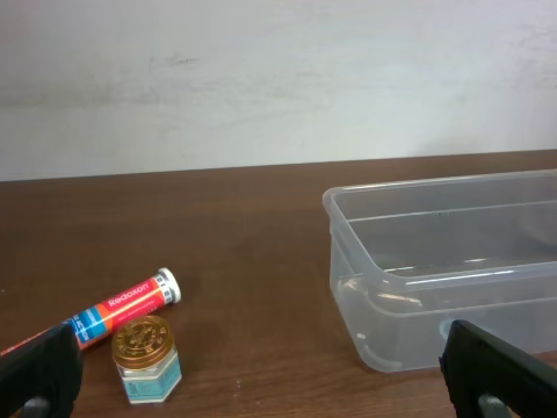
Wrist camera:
[request] What left-right and up-down translation of the end effector aligns it with the small gold-lidded jar, leaving depth alone?
A: 7.8 centimeters right, 11.7 centimeters down
B: 7.8 centimeters left, 11.7 centimeters down
C: 7.8 centimeters right, 11.7 centimeters up
D: 7.8 centimeters left, 11.7 centimeters up
[reply] B
[request] Robot self-check: advance 19 centimeters in gripper direction; still short of the container at pixel (448, 244)?
A: Yes
B: No
[reply] A
[request] gripper to the container at pixel (448, 244): go left or go right?
A: right
B: left
[reply] A
[request] How far should the end effector advance along its axis to be level with the small gold-lidded jar?
A: 21.3 centimeters
B: 15.1 centimeters
C: 30.2 centimeters
D: 10.7 centimeters
[reply] D
